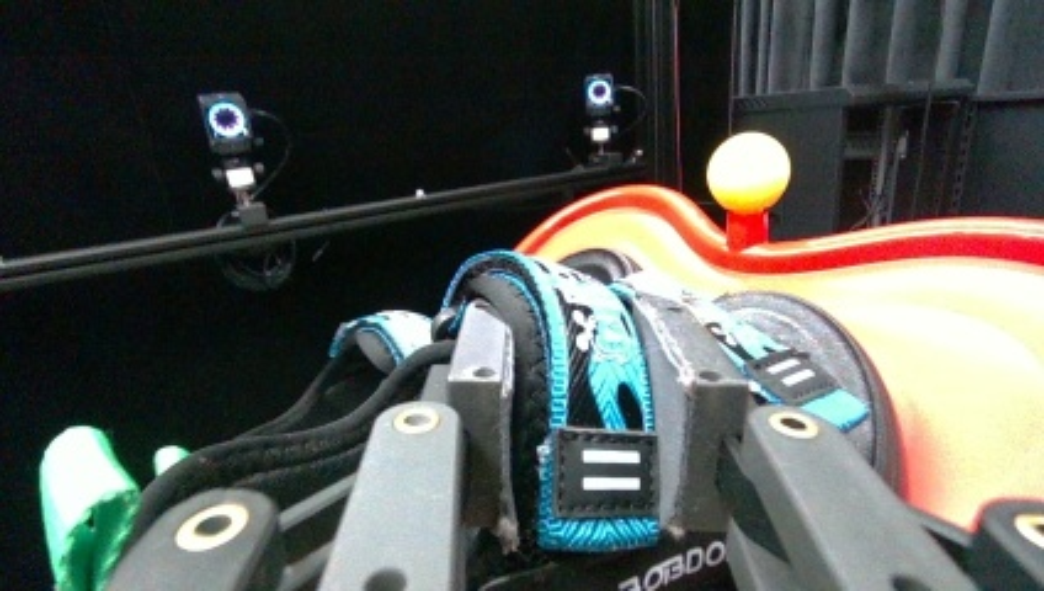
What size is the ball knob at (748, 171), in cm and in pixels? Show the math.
Real size ≈ 4.9 cm
Edge pixels: (738, 133), (768, 243)
Apparent size = √((768 - 738)² + (243 - 133)²) = 114 px
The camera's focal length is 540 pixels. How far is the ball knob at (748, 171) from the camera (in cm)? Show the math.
Depth = focal length × real size / apparent size = 540 × 4.9 / 114 = 23.2 cm
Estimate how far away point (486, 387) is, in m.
0.08
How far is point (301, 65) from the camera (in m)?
1.05
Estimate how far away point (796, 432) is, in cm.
6.8
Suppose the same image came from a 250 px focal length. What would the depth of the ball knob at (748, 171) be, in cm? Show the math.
Depth = focal length × real size / apparent size = 250 × 4.9 / 114 = 10.7 cm
